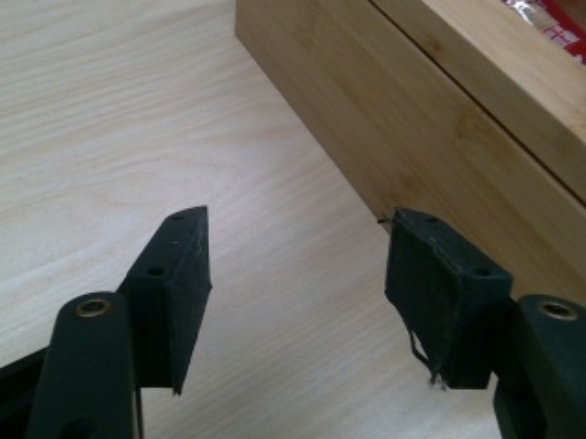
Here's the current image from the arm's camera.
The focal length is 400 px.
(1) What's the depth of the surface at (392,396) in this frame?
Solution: approximately 14.6 centimeters
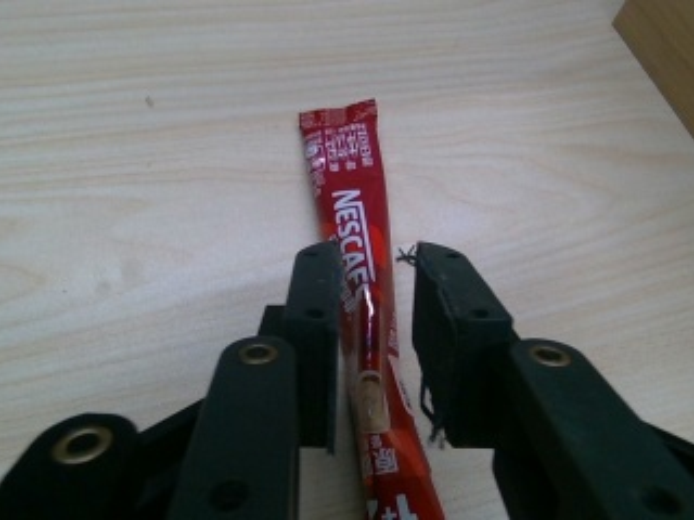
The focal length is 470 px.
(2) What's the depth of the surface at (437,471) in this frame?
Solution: approximately 11.6 centimeters
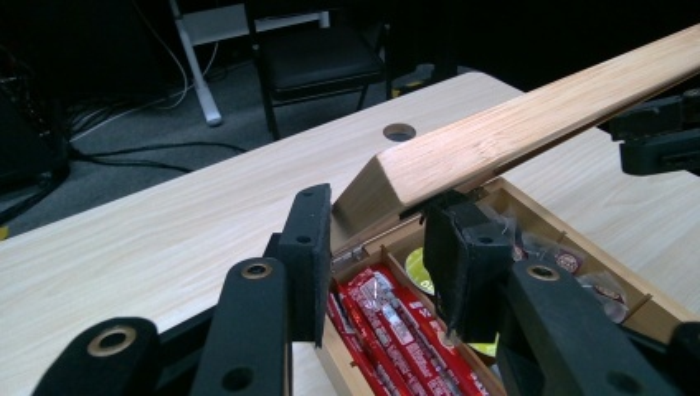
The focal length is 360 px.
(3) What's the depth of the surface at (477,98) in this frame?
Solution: approximately 60.7 centimeters
